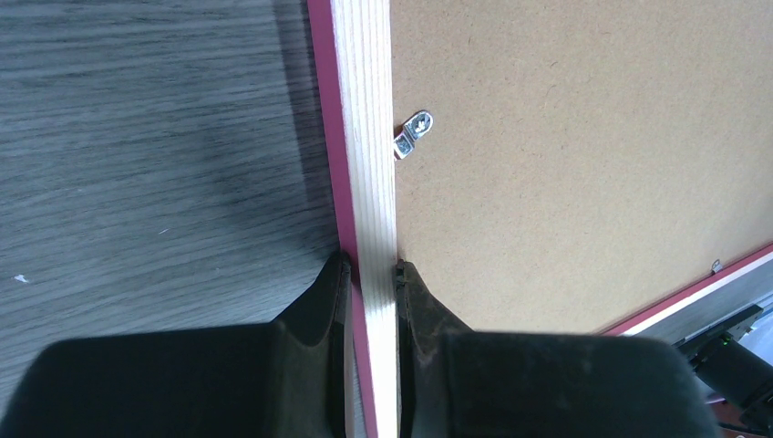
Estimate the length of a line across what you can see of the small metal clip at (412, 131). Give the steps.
Actual size ≈ 1.7 cm
Endpoints: (395, 153), (428, 112)
Size in pixels = sqrt((428 - 395)^2 + (153 - 112)^2) = 53 px
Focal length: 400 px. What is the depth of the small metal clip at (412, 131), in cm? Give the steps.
Distance = focal length * actual size / size in pixels = 400 * 1.7 / 53 = 12.8 cm
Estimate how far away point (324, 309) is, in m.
0.093
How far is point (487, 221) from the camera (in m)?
0.172
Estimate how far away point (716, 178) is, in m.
0.254
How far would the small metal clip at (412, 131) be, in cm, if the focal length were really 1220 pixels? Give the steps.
Distance = focal length * actual size / size in pixels = 1220 * 1.7 / 53 = 39.1 cm
